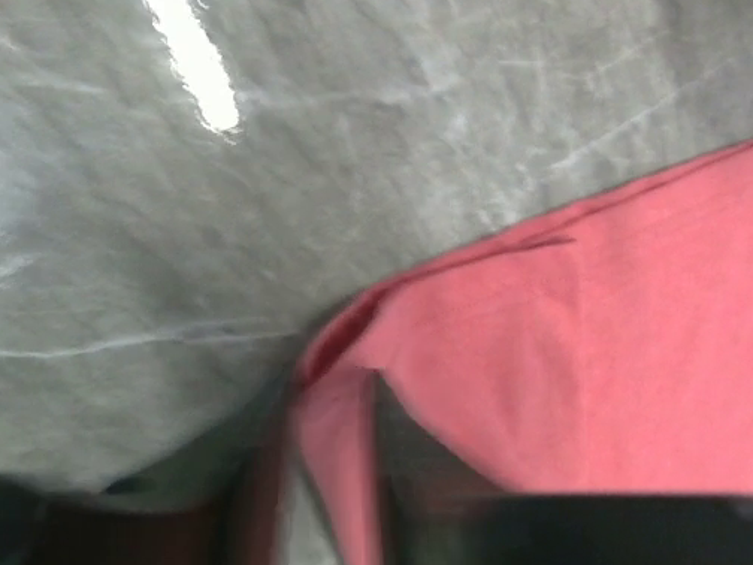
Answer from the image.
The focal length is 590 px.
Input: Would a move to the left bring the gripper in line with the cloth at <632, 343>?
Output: no
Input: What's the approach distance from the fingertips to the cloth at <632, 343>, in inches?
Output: approximately 2.4 in
